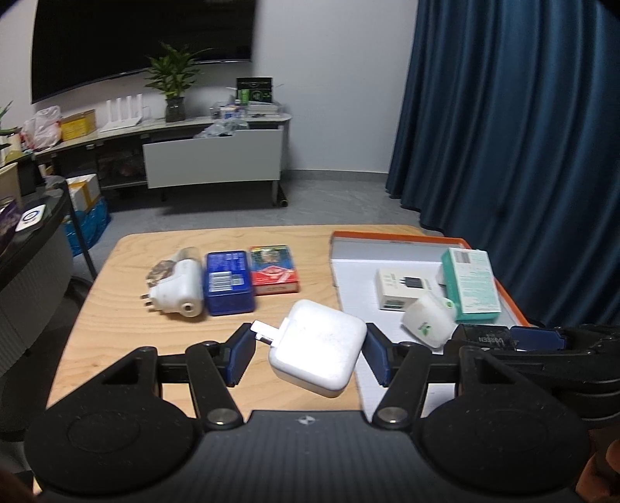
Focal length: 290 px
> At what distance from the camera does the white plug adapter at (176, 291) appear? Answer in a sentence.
The depth of the white plug adapter at (176, 291) is 28.7 cm.
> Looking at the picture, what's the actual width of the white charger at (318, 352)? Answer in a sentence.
To grasp the white charger at (318, 352), the gripper must open about 5.3 cm.
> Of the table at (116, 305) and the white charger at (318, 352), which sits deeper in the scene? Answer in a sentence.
Looking at the table at (116, 305) and the white charger at (318, 352), the one further back is the table.
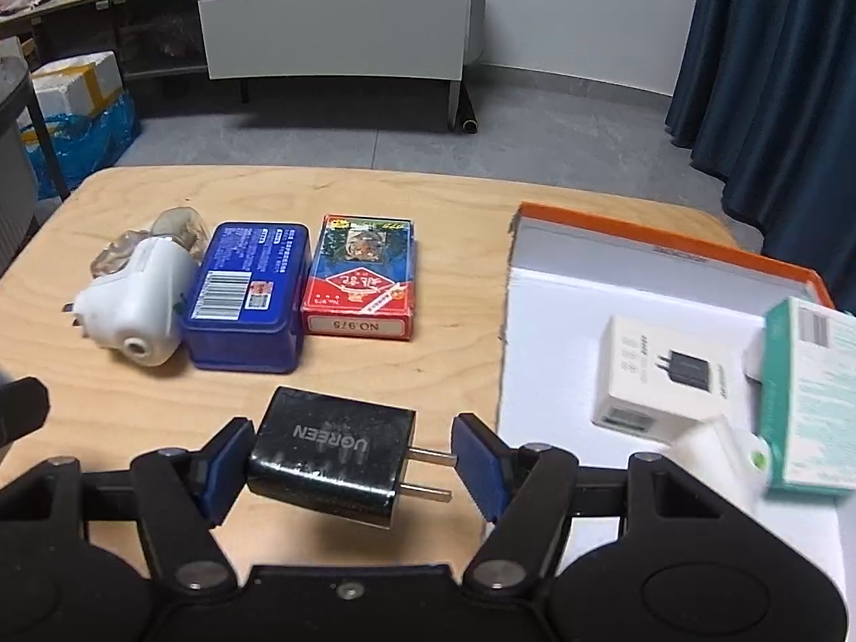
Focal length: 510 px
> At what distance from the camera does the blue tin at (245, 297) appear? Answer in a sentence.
The depth of the blue tin at (245, 297) is 25.1 cm.
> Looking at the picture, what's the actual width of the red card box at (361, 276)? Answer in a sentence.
To grasp the red card box at (361, 276), the gripper must open about 5.7 cm.
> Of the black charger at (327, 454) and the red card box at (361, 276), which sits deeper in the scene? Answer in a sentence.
Looking at the black charger at (327, 454) and the red card box at (361, 276), the one further back is the red card box.
